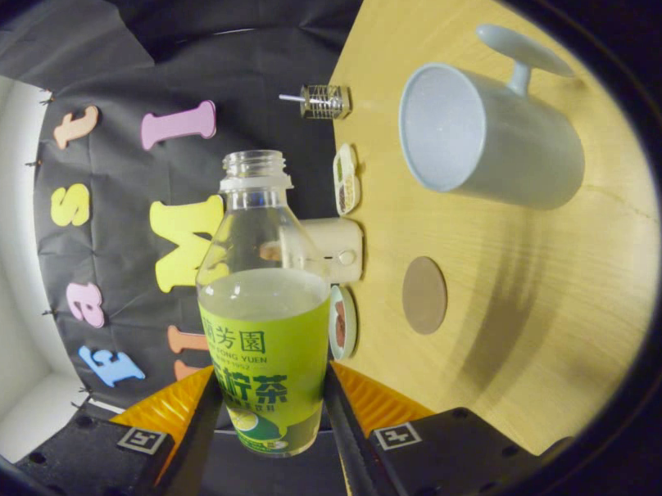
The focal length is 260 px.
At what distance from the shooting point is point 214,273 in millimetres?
89

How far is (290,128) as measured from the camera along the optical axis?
28.63 inches

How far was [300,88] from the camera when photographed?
2.289 ft

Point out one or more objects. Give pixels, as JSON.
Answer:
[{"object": "pale cup", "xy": [482, 140]}]

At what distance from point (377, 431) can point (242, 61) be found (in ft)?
3.37

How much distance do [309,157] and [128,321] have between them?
0.91 metres

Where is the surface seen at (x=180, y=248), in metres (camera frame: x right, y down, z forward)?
(-0.454, -0.001, 0.712)

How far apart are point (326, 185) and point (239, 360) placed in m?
0.74

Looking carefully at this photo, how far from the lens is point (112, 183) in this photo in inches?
24.99

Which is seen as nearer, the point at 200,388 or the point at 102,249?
the point at 200,388

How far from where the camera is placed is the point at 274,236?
0.09m

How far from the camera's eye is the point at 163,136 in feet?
2.14

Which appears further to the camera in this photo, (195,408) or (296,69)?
(296,69)

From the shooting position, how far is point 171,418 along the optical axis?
0.06 metres

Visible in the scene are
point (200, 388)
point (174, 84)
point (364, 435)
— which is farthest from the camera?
point (174, 84)

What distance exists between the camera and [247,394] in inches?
3.55

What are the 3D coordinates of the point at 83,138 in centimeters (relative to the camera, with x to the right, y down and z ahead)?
(-89.3, -51.0, 57.2)

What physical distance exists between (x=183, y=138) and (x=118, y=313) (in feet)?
2.47
